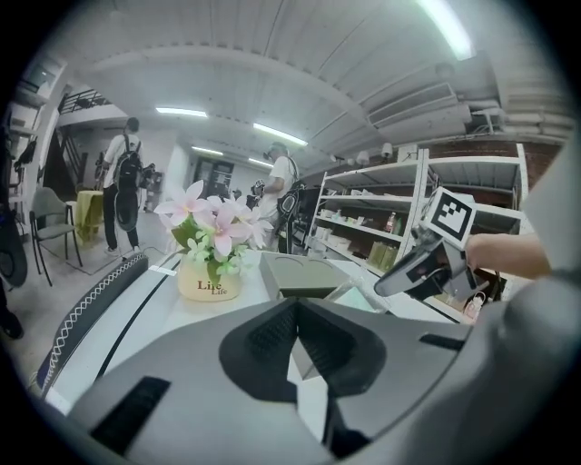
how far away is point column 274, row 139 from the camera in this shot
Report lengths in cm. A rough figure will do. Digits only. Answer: 328
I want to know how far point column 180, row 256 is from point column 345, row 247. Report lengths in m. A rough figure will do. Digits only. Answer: 2.11
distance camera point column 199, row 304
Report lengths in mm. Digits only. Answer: 190
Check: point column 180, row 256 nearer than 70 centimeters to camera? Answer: Yes.
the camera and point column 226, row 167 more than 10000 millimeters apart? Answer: No.
